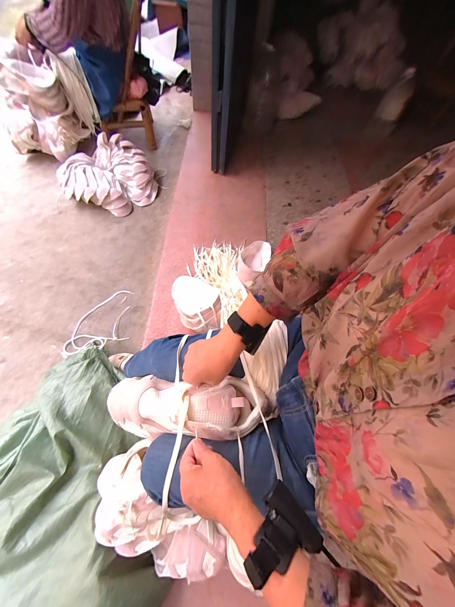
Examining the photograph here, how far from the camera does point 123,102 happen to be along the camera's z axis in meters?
1.25

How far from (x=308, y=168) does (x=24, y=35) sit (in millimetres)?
1548

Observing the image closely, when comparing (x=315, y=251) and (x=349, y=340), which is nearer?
(x=349, y=340)

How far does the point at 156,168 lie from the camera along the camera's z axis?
136.7 cm

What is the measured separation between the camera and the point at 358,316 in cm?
20.2

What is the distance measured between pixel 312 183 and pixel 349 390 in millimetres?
1536

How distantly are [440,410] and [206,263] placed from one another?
3.252ft

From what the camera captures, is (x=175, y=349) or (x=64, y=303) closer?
(x=175, y=349)

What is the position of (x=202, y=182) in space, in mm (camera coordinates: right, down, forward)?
(-146, -704, 1310)

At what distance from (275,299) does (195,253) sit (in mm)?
850

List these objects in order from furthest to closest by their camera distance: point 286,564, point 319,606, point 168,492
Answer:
point 168,492
point 286,564
point 319,606

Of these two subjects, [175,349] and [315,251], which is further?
[175,349]

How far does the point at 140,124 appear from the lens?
1364mm

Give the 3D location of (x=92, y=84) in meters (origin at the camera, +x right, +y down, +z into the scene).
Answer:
(-0.663, -1.078, 1.109)

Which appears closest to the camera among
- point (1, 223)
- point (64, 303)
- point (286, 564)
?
point (286, 564)

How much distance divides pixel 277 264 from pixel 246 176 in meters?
1.21

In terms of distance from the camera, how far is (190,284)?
91.0 cm

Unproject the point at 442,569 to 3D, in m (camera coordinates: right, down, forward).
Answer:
(0.118, 0.146, 0.124)

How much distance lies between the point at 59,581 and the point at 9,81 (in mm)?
1765

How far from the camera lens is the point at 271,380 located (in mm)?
415

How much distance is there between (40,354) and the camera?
886 millimetres

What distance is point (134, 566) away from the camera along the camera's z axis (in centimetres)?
54.0

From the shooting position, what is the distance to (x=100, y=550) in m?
0.51
